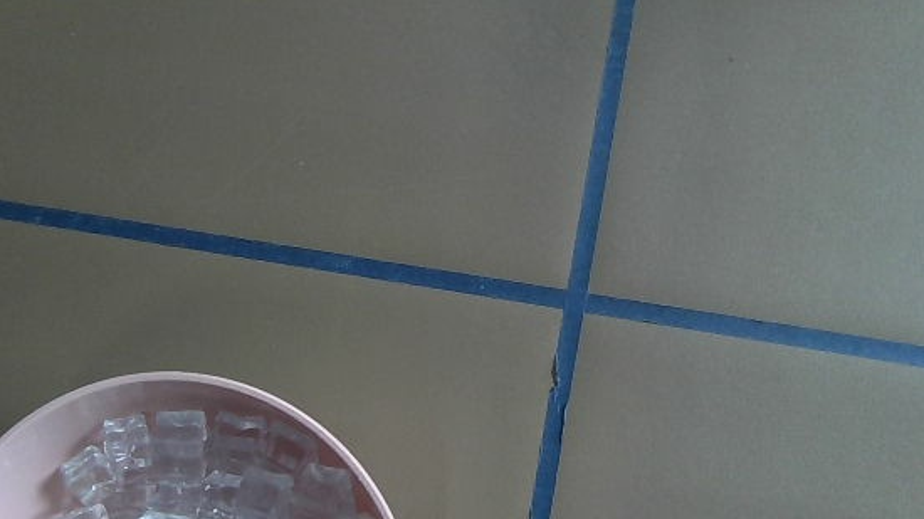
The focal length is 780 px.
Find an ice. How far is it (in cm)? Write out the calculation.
Pixel: (86, 474)
Endpoints: (69, 490), (110, 462)
Span in pixels = sqrt((110 - 69)**2 + (490 - 462)**2) = 50 px
True span ~ 2.3 cm
Distance from the camera = focal length * true span / span in pixels = 780 * 2.3 / 50 = 35.9 cm
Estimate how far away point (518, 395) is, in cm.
39.3
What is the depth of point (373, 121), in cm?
40.9
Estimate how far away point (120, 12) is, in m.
0.424
